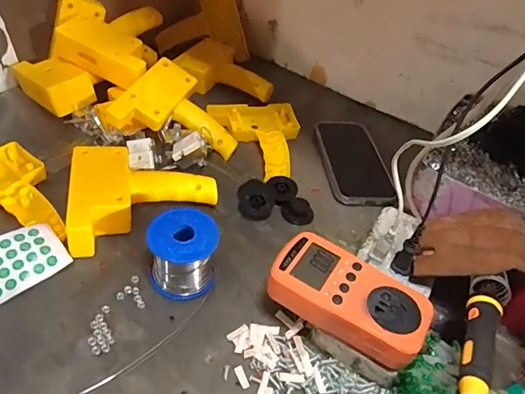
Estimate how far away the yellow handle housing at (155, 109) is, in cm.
54.4
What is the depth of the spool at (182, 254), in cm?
38.2
